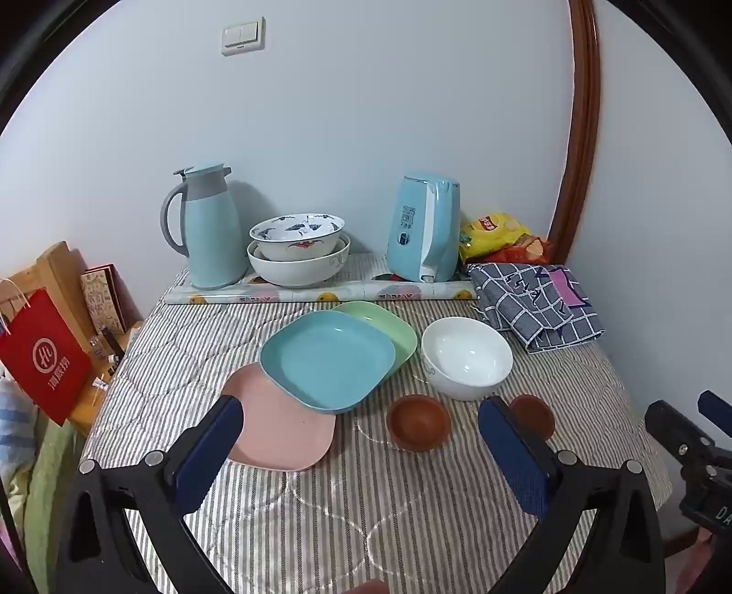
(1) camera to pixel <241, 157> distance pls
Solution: Approximately 48 centimeters.
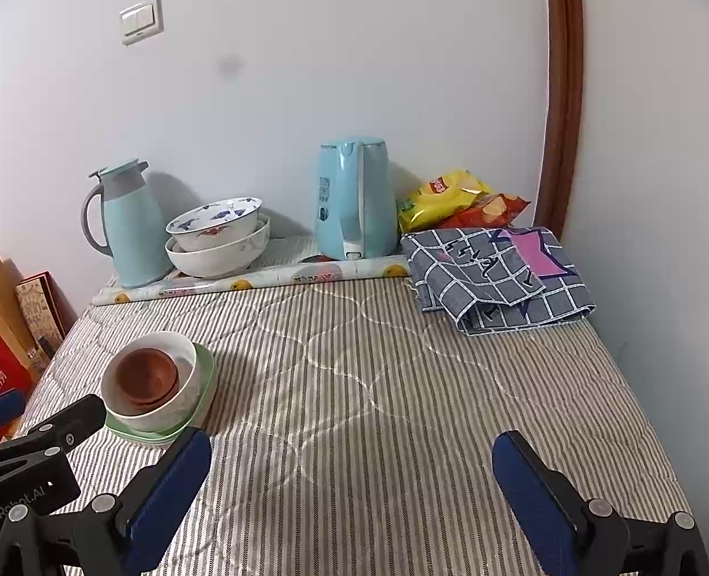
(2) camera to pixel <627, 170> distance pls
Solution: Approximately 43 centimeters.
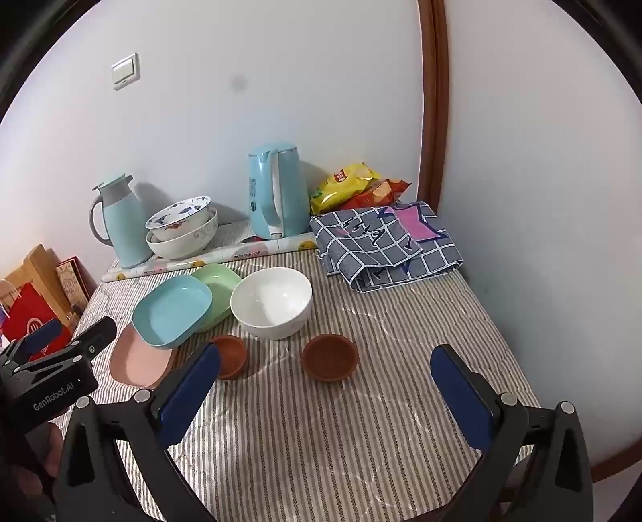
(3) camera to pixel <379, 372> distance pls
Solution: Approximately 31 centimeters.
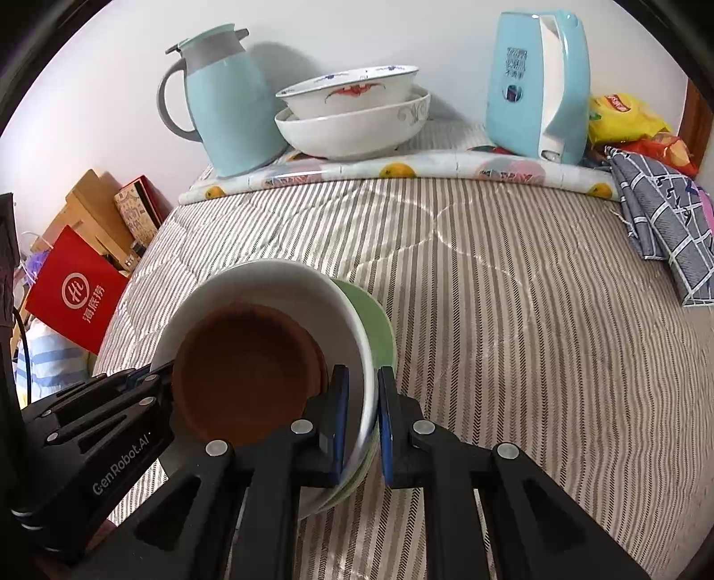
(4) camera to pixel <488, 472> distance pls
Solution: Approximately 6 centimeters.
